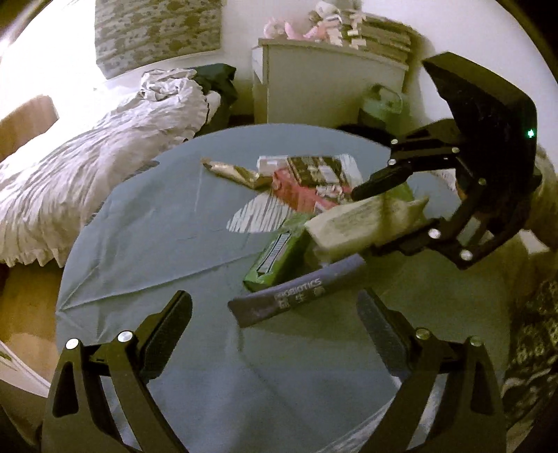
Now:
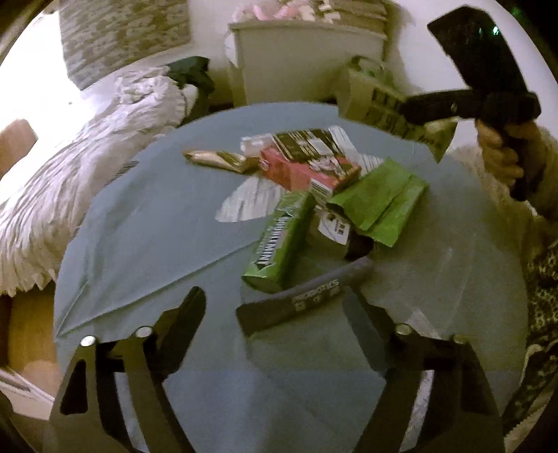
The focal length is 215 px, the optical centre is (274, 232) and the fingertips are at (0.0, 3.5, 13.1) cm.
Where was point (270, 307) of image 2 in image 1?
[257, 303]
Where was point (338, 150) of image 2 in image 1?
[345, 178]
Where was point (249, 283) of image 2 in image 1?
[248, 287]
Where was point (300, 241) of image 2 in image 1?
[298, 257]
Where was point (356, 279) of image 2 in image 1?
[340, 283]
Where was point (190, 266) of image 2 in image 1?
[197, 266]
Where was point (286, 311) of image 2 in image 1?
[272, 307]
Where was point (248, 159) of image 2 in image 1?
[262, 177]
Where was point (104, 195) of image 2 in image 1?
[122, 189]
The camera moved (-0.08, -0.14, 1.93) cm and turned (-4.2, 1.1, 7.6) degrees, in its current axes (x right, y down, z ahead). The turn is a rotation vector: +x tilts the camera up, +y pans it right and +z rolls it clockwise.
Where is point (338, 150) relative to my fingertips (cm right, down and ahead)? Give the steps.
In image 1: (345, 178)
Lens distortion: small
Corrected for the turn = (345, 178) rotated by (4.2, -1.1, -7.6) degrees = (333, 152)
Parallax in x = 333 − 338 = -5 px, too small to triangulate
Depth by eye ≈ 19.6 cm
Right of the camera ≈ 6.4 cm
Down from the camera ≈ -8.2 cm
Offset = (right, down, depth) − fingertips = (6.4, -8.2, 19.6) − (0.0, 3.5, 13.1) = (6.4, -11.7, 6.5) cm
Between the fingers? no
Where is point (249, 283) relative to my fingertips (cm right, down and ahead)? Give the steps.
In image 1: (248, 287)
Lens distortion: small
Corrected for the turn = (248, 287) rotated by (4.2, -1.1, -7.6) degrees = (251, 274)
Parallax in y = 274 − 283 = -9 px, too small to triangulate
Depth by eye ≈ 13.6 cm
Right of the camera = (x − centre x) × depth ÷ focal length = (249 − 274) × 13.6 ÷ 215 = -1.6 cm
Down from the camera = (y − centre y) × depth ÷ focal length = (283 − 232) × 13.6 ÷ 215 = 3.2 cm
Offset = (right, down, depth) − fingertips = (-1.6, 3.2, 13.6) − (0.0, 3.5, 13.1) = (-1.6, -0.3, 0.5) cm
Between the fingers? maybe
